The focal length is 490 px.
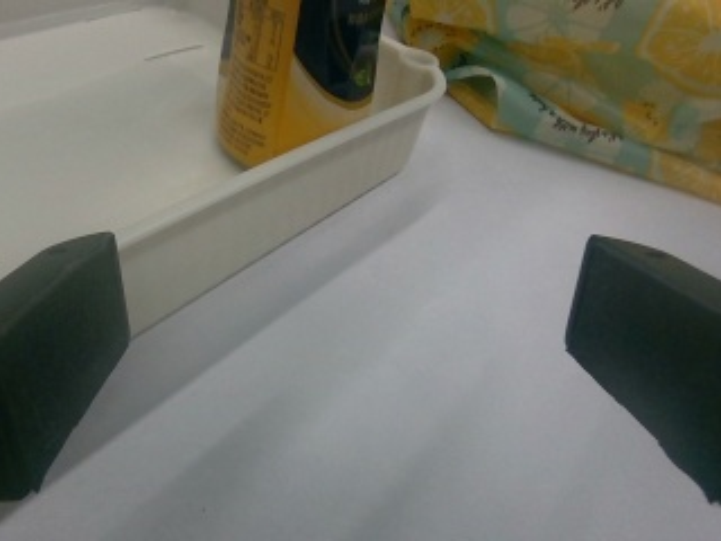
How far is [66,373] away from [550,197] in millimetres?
202

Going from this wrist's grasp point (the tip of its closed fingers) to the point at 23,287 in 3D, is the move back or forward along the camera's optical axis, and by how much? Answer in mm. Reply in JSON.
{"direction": "back", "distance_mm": 42}

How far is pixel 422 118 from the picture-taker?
0.185m

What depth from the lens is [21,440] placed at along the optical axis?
5.8cm

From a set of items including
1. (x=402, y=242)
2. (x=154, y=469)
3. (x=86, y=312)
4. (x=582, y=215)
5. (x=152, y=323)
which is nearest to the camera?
(x=86, y=312)

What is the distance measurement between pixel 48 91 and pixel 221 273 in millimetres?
132

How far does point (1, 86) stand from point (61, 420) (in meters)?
0.196

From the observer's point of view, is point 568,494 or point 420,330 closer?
point 568,494

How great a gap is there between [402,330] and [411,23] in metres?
0.191

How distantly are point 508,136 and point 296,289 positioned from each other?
153 millimetres

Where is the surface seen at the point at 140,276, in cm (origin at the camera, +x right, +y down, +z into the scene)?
(-5.5, 0.1, 11.7)

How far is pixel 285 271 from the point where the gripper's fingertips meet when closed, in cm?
5.3

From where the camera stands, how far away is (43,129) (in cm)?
18.2

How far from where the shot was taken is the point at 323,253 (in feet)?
0.548

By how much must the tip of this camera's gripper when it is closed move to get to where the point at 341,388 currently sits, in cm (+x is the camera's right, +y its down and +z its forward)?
(0.0, 3.6, 2.4)

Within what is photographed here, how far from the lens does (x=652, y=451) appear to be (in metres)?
0.140

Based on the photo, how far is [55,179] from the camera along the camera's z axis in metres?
0.165

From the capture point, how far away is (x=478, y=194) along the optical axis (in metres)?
0.210

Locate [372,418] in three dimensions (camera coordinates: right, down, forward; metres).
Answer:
(0.003, 0.038, 0.127)

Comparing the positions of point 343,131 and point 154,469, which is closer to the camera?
point 154,469

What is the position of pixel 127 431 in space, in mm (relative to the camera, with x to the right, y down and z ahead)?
(-55, 38, 110)

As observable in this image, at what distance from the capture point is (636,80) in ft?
0.750

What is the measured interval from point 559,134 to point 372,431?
18.1cm

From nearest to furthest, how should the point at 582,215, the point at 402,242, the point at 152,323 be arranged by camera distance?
the point at 152,323
the point at 402,242
the point at 582,215

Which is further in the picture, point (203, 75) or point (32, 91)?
point (203, 75)

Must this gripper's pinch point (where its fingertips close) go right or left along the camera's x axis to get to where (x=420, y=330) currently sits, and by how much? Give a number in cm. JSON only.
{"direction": "right", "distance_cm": 2.3}

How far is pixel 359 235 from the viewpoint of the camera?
177mm
